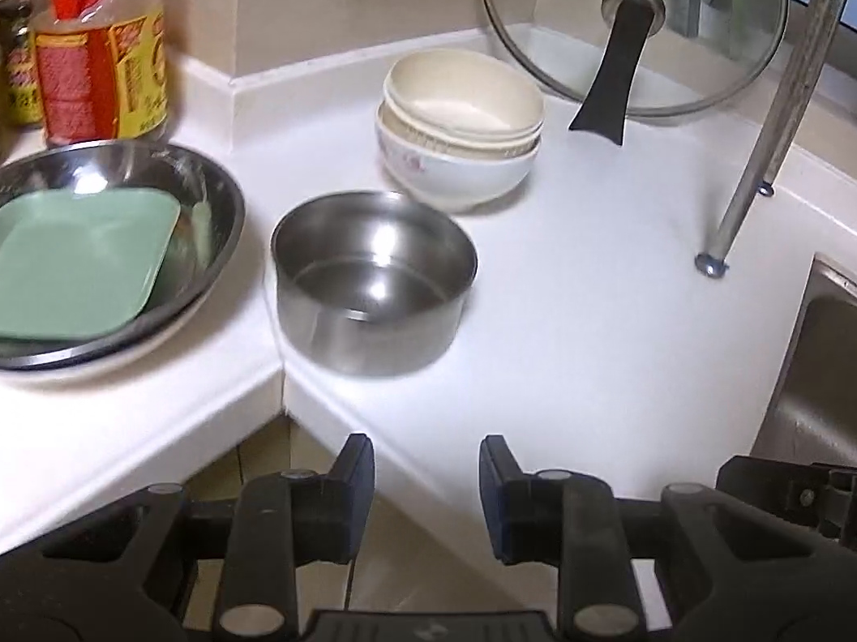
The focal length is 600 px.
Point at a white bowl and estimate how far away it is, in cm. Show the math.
Pixel: (452, 184)
Edges: (383, 161), (520, 182)
Span in pixels = sqrt((520 - 383)**2 + (182 - 161)**2) = 139 px
True span ~ 10.1 cm
Distance from the camera = focal length * true span / span in pixels = 600 * 10.1 / 139 = 43.6 cm
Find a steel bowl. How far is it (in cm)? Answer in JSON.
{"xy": [374, 268], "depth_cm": 37.7}
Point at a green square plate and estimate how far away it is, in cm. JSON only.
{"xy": [60, 265], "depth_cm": 32.8}
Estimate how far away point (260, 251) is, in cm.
39.2
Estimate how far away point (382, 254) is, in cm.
37.6
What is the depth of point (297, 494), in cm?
9.5
